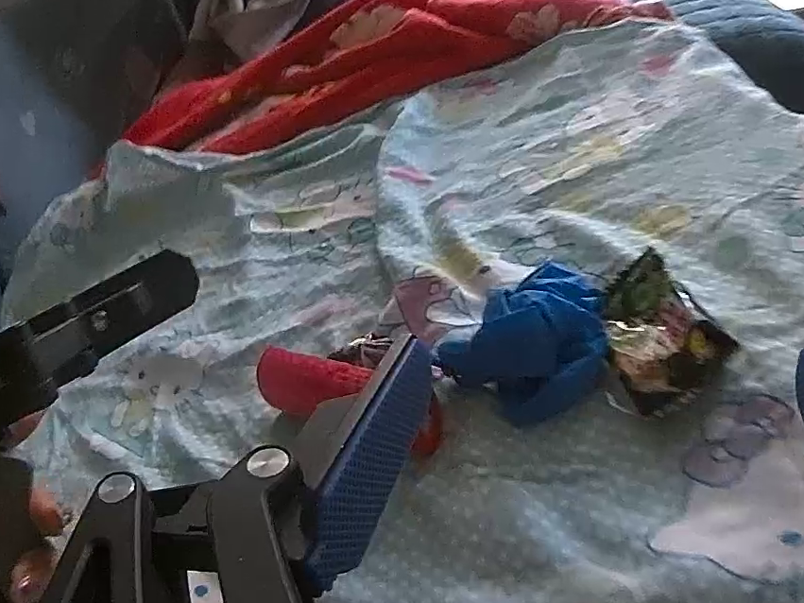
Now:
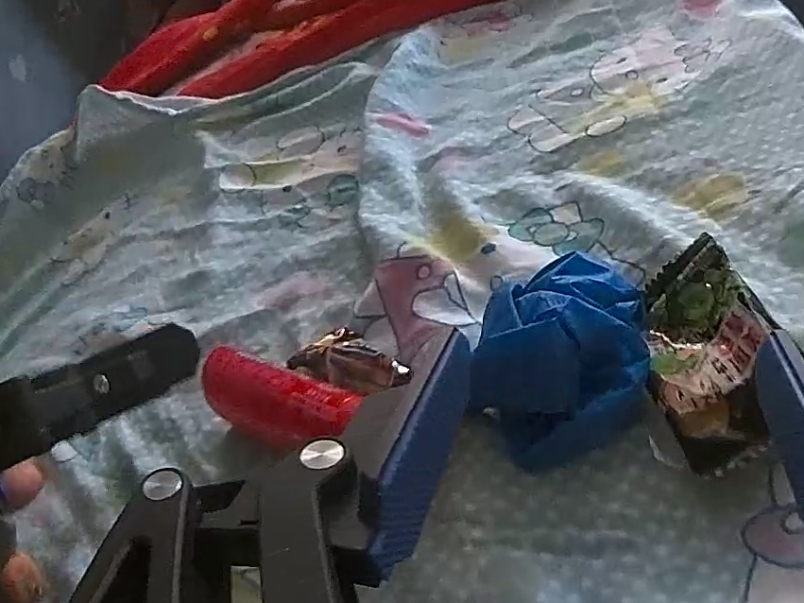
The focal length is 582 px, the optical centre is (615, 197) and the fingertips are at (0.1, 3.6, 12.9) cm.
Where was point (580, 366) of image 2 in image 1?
[555, 343]
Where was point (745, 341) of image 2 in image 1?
[678, 322]
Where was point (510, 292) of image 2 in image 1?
[502, 294]
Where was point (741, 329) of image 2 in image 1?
[675, 313]
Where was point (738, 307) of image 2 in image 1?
[672, 297]
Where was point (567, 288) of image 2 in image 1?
[544, 287]
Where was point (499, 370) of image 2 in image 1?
[495, 347]
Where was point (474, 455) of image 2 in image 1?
[477, 416]
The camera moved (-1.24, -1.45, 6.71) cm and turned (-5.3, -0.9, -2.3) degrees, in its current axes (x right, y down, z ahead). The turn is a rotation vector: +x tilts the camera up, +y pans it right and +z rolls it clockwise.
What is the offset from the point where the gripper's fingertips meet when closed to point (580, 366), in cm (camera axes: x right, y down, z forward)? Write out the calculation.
Same point in image 1: (555, 343)
Lens distortion: small
Without the rotation = (555, 343) rotated by (5.3, 0.9, 2.3) degrees = (561, 284)
Shift in y = 284 - 366 = -82 px
Pixels from centre = 284 - 197 = 87 px
Depth = (focal length * move down - pixels from centre * move ahead) / shift = (582 * (-1.45) - 87 * 6.71) / (-82) = (-843.9 - 583.77) / (-82) = -1427.67 / (-82) = 17.4 cm
Right of the camera: about -1.1 cm
Down from the camera: about 5.2 cm
Offset = (right, down, depth) - fingertips = (-1.1, 5.2, 17.4) - (0.1, 3.6, 12.9) = (-1.2, 1.6, 4.5) cm
Between the fingers? no
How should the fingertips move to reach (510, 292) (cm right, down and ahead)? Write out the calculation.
Same point in image 1: (502, 294)
Lens distortion: small
Without the rotation = (502, 294) rotated by (5.3, 0.9, 2.3) degrees = (510, 235)
Shift in y = 235 - 292 = -57 px
Pixels from centre = 235 - 197 = 38 px
Depth = (focal length * move down - pixels from centre * move ahead) / shift = (582 * (-1.45) - 38 * 6.71) / (-57) = (-843.9 - 254.98) / (-57) = -1098.88 / (-57) = 19.3 cm
Right of the camera = (x - centre x) * depth / focal length = (510 - 615) * 19.3 / 582 = -3.5 cm
Down from the camera = (y - centre y) * depth / focal length = (292 - 197) * 19.3 / 582 = 3.2 cm
Offset = (right, down, depth) - fingertips = (-3.5, 3.2, 19.3) - (0.1, 3.6, 12.9) = (-3.6, -0.4, 6.4) cm
Between the fingers? no
